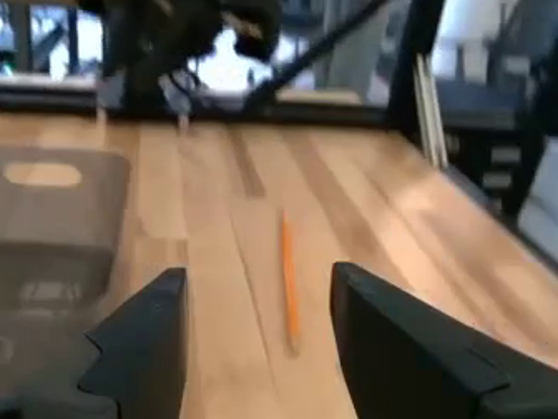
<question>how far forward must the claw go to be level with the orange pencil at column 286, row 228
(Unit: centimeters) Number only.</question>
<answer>36.1</answer>
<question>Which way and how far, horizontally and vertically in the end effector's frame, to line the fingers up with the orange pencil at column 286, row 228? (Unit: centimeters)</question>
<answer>right 6.1, down 14.3</answer>
